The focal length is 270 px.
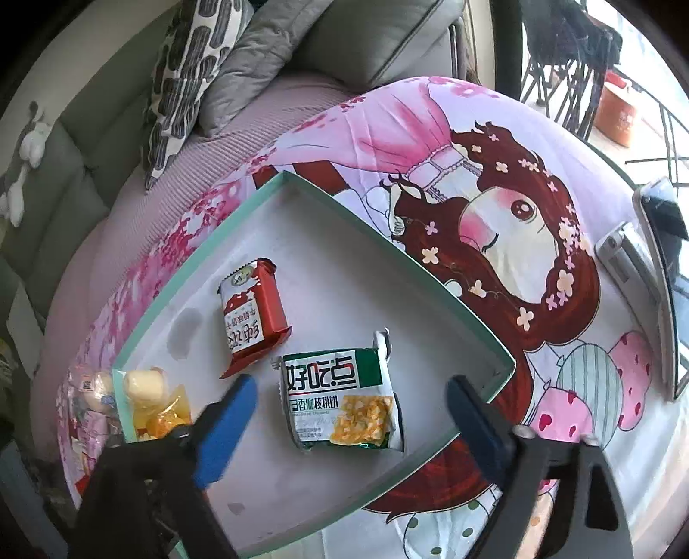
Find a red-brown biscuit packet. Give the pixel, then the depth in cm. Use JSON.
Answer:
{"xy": [252, 313], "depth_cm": 16.8}

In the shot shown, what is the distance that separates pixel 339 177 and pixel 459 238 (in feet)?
0.411

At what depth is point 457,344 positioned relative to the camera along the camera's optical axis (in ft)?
0.476

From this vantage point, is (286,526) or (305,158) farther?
(305,158)

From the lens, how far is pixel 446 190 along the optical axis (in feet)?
0.615

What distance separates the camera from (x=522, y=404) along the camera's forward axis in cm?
12.4

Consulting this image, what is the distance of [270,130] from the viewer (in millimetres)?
316

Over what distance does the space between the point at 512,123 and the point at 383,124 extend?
14.4 cm

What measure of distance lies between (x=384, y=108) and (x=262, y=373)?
310 millimetres

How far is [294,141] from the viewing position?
27.0cm

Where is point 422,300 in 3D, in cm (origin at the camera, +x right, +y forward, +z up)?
(4.5, 16.0, 0.2)

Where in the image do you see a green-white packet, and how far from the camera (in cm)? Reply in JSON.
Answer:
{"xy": [339, 400], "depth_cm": 13.2}

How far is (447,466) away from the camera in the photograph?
0.126m

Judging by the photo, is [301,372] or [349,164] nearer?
[301,372]

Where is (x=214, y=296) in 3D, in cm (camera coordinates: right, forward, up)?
(-12.4, 22.1, 0.6)

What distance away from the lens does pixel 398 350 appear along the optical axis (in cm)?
15.7

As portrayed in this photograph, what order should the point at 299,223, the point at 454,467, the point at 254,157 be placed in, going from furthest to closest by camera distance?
the point at 254,157 → the point at 299,223 → the point at 454,467

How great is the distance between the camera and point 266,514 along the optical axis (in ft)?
0.460

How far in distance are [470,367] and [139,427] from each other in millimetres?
240
